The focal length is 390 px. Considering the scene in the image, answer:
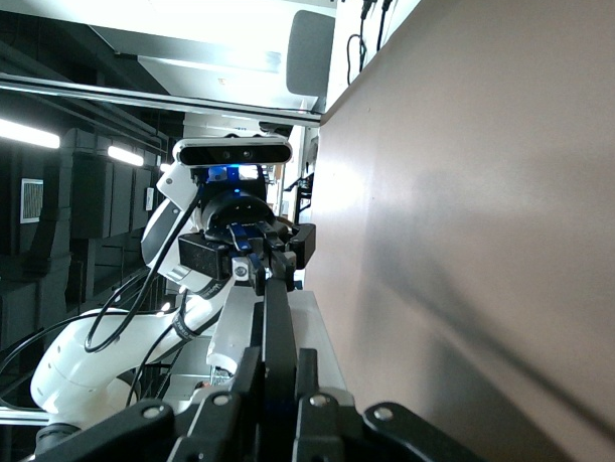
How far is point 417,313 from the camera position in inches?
16.23

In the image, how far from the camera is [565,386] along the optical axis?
0.209m

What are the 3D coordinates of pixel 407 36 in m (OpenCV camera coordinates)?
(0.137, -0.266, 0.530)

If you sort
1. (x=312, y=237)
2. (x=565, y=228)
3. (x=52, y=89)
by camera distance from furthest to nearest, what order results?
(x=52, y=89), (x=312, y=237), (x=565, y=228)

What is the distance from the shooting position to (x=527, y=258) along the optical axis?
0.250 m

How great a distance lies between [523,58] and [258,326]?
0.258 m

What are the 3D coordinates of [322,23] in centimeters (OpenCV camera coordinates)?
(8.3, -115.2, 214.8)

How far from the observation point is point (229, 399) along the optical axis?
0.389ft

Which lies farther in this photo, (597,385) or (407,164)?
(407,164)

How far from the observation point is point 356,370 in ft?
2.013

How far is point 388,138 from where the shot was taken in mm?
575

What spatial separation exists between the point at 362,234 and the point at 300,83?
1.818m

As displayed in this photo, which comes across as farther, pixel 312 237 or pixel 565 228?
pixel 312 237

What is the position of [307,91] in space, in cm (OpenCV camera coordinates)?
(0.0, -81.4, 226.0)

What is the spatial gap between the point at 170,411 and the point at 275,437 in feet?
0.132

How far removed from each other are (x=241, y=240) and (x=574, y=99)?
0.245 metres

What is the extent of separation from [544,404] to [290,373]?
169 mm

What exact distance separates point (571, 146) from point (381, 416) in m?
0.201

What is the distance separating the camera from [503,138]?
28.9 cm

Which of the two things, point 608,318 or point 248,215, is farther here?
point 248,215

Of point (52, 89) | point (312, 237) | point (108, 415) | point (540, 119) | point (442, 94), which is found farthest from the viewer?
point (52, 89)

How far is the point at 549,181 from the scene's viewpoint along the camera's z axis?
23.7 centimetres

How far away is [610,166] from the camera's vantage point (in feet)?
0.641
